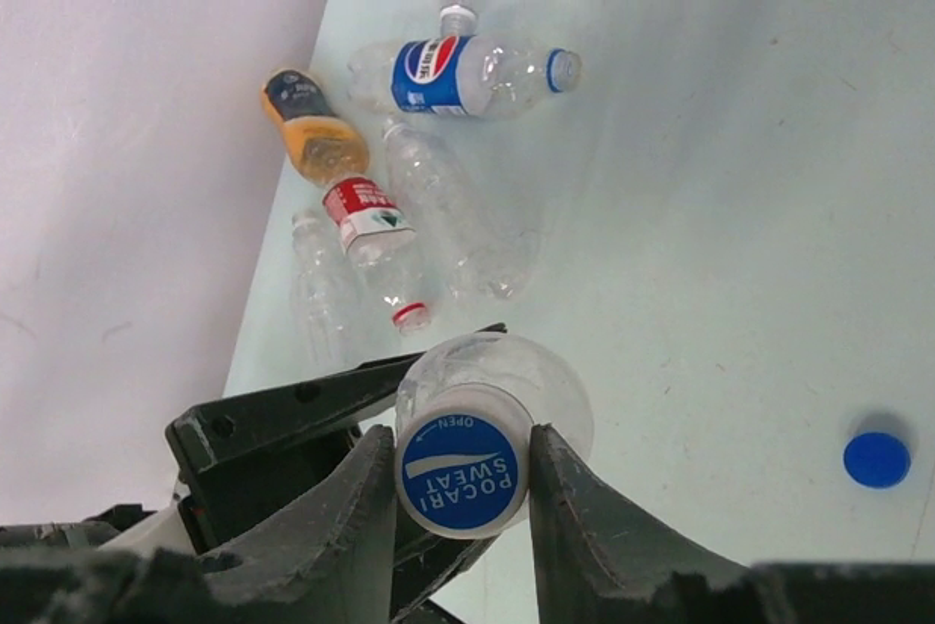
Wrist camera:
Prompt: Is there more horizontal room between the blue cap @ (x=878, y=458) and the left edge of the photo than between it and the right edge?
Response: Yes.

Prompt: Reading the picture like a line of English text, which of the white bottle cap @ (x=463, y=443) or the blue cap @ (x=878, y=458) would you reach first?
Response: The white bottle cap.

